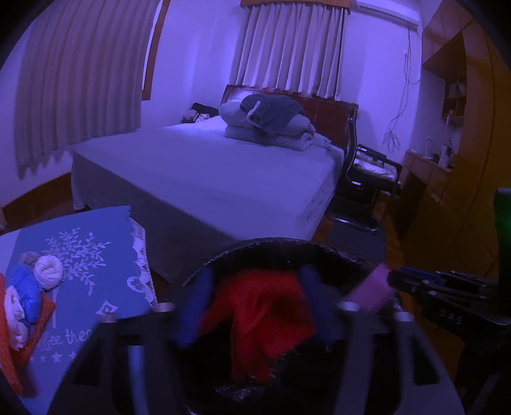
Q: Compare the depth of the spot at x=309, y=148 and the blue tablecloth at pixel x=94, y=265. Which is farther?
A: spot at x=309, y=148
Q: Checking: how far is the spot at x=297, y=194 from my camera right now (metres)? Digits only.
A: 0.66
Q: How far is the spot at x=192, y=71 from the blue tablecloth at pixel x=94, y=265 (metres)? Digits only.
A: 3.06
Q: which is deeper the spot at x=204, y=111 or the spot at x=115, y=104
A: spot at x=204, y=111
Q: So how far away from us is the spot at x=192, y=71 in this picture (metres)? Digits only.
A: 2.30
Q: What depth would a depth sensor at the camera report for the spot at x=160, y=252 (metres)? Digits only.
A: 0.68
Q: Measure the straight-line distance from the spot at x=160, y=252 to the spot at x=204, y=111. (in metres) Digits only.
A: 2.48
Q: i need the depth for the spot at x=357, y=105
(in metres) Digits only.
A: 1.83
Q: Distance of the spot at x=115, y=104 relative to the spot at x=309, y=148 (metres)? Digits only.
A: 2.04
